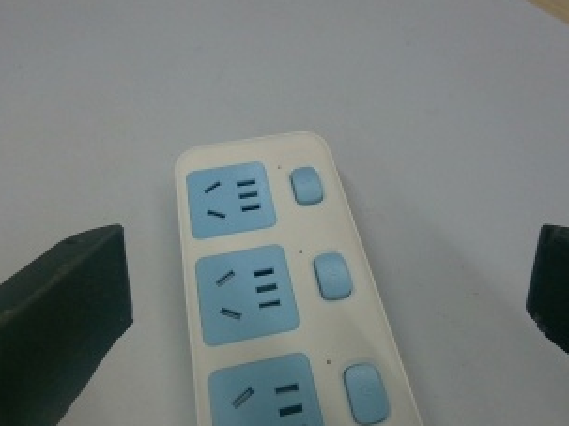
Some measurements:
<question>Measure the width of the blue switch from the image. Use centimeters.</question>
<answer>1.1cm</answer>
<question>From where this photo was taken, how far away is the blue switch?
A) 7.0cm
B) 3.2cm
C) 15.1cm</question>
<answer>C) 15.1cm</answer>
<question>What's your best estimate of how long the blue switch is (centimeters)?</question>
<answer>1.8cm</answer>
